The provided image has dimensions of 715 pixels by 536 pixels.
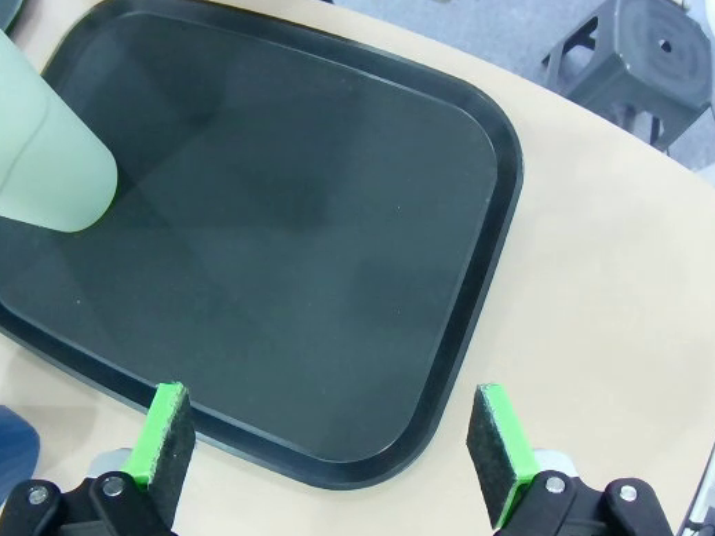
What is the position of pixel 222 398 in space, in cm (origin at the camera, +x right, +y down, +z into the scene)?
(-8.2, 8.0, 28.9)

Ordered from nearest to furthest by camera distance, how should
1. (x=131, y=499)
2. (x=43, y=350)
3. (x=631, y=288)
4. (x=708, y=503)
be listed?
(x=131, y=499)
(x=43, y=350)
(x=631, y=288)
(x=708, y=503)

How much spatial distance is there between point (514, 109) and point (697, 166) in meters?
1.314

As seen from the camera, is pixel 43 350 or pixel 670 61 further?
pixel 670 61

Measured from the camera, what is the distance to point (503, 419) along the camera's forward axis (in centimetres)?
12.0

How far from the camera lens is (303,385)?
29.2 centimetres

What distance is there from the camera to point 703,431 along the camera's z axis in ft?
0.989

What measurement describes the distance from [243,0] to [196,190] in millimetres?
152

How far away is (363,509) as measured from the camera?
28.9cm

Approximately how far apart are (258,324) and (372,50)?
0.191 m

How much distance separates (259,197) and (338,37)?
4.71 inches

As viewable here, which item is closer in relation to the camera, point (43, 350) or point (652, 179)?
point (43, 350)

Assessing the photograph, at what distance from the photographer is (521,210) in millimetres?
314

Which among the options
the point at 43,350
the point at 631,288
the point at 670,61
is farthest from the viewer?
the point at 670,61

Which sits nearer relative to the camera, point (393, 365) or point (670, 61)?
point (393, 365)

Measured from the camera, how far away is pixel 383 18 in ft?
4.152

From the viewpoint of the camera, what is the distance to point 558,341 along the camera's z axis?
30.5 cm

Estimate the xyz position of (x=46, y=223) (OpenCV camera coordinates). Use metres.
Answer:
(-0.189, -0.027, 0.262)

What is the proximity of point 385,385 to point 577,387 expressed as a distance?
13.0 centimetres

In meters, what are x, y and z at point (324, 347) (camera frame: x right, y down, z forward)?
(-0.020, 0.048, 0.295)

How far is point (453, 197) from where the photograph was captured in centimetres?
30.9

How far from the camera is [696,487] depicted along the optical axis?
0.297m

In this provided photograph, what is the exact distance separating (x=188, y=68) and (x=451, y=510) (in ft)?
1.131
